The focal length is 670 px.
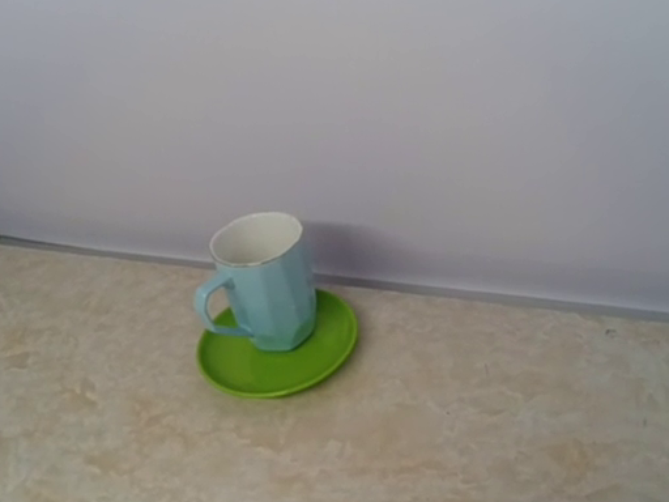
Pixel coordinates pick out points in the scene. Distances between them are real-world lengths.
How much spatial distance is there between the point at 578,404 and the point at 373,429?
16.6cm

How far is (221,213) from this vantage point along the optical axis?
2.455 ft

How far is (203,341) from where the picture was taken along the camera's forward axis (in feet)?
2.037

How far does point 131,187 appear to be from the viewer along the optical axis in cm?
78.3

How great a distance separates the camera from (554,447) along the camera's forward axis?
1.564 feet

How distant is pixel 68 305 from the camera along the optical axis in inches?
29.19

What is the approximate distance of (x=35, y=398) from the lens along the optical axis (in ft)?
2.019

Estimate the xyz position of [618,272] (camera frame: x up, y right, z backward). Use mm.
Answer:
(-19, 265, -593)

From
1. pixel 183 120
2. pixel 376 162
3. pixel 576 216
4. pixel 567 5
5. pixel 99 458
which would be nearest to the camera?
pixel 567 5

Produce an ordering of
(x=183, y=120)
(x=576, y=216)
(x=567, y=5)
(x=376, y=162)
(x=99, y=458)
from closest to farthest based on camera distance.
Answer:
(x=567, y=5), (x=99, y=458), (x=576, y=216), (x=376, y=162), (x=183, y=120)

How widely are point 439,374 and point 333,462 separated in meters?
0.123

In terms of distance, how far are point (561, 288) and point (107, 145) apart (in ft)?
1.731

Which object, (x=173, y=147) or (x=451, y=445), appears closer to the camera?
(x=451, y=445)

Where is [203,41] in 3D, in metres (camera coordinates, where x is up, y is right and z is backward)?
(0.203, -0.127, -0.624)

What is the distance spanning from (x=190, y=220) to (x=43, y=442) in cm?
31.3

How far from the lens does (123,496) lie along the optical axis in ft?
1.643

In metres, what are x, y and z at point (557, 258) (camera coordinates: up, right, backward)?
(-0.006, 0.210, -0.612)

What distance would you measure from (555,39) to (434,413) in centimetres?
31.3

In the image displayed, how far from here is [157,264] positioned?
30.85 inches

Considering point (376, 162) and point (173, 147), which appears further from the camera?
point (173, 147)

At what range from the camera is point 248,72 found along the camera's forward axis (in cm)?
62.6

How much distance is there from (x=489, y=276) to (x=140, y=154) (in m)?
0.411
